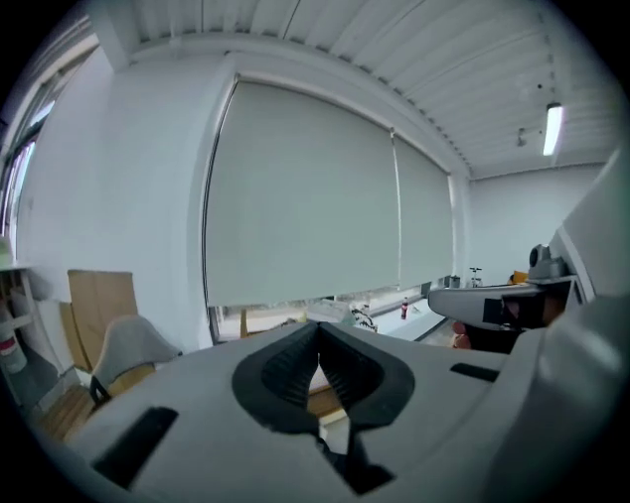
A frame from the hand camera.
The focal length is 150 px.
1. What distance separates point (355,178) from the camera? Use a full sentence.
From the viewpoint of this photo, point (355,178) is 1.19 m away.
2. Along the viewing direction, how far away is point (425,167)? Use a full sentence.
Point (425,167) is at a depth of 1.58 m.
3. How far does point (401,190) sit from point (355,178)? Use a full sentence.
Measured point to point, point (355,178) and point (401,190) are 0.61 m apart.
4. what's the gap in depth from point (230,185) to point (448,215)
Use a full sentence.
Point (448,215) sits deeper in the scene than point (230,185), by 0.92 m.
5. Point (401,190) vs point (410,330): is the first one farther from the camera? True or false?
True
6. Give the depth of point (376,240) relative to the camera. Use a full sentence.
Judging by eye, point (376,240) is 1.29 m from the camera.
